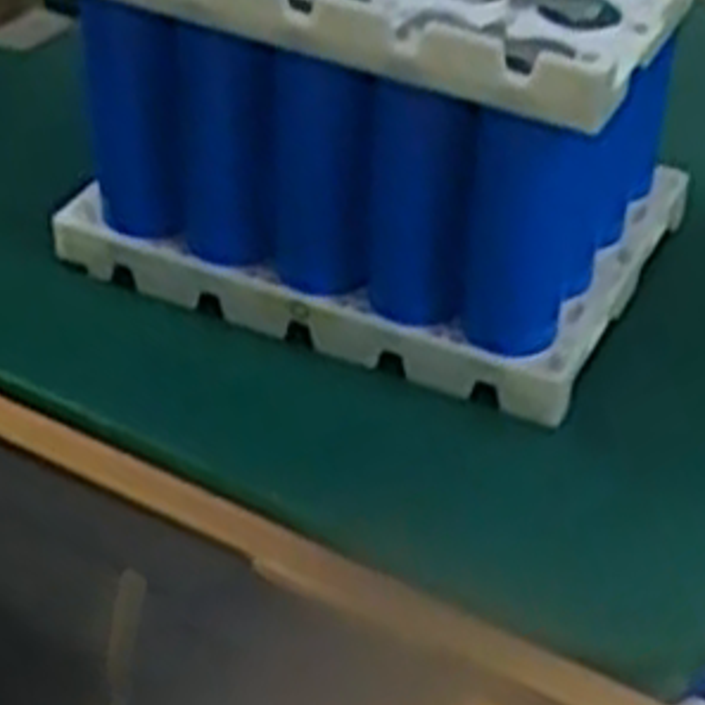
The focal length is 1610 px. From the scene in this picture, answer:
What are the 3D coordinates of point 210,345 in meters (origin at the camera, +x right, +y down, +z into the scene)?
(-0.061, -0.003, 0.711)

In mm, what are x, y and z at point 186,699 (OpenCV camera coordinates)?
(-72, 150, 700)

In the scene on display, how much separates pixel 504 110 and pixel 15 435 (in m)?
0.24

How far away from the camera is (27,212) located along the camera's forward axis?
833 mm

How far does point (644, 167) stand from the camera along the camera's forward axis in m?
0.70

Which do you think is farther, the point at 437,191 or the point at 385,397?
the point at 385,397

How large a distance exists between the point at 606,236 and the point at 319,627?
0.21 metres

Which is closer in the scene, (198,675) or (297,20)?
(297,20)

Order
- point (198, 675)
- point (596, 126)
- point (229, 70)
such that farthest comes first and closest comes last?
point (198, 675)
point (229, 70)
point (596, 126)

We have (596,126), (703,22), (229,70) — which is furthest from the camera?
(703,22)

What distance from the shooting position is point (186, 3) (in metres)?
0.59

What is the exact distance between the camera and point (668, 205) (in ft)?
2.38

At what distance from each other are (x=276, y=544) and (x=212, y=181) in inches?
6.58

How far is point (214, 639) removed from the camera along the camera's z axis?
0.67 metres

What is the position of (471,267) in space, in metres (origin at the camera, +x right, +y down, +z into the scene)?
(0.046, -0.033, 0.623)

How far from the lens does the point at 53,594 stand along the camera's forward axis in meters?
0.72

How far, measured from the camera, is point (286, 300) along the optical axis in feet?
2.20

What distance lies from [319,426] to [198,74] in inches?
6.53

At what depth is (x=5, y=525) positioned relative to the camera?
0.72 meters

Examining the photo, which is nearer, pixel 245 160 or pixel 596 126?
pixel 596 126

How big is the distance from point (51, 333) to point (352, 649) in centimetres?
23.4

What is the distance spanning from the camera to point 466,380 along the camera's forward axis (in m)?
0.65

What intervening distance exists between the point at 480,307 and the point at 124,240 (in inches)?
6.58
